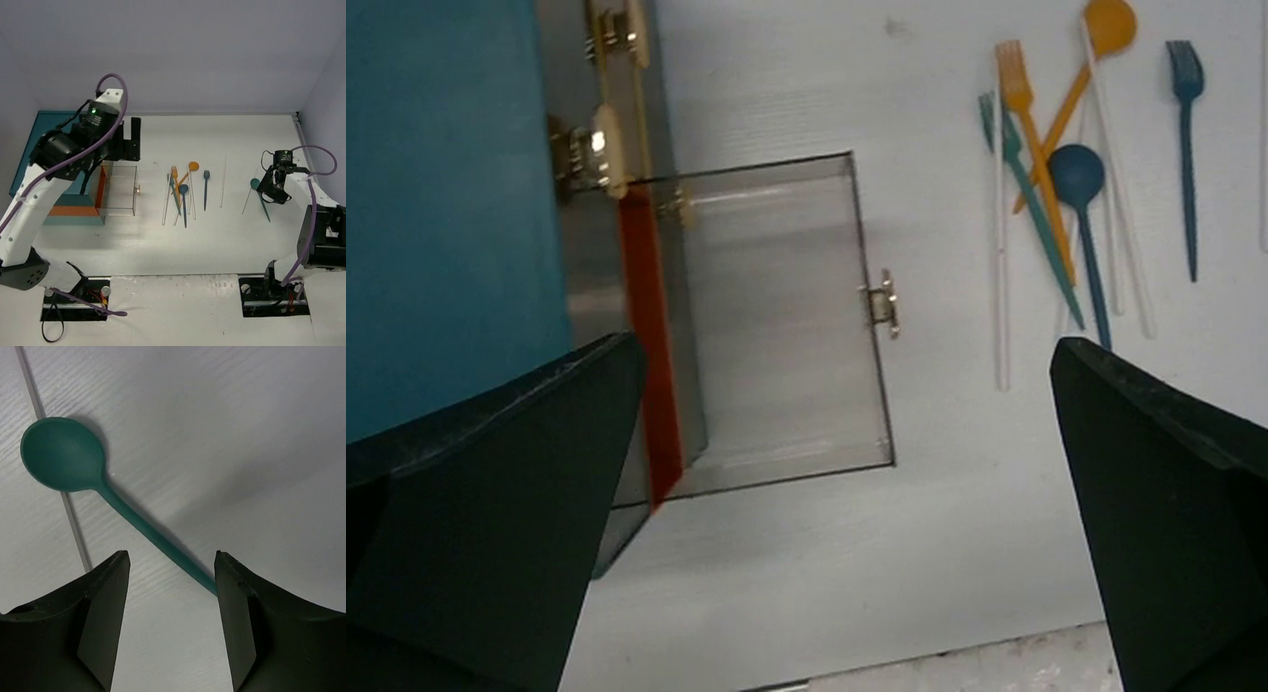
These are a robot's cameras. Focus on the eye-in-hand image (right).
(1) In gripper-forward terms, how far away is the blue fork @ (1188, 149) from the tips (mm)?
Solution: 311 mm
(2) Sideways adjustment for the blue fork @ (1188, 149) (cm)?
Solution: 23.2 cm to the right
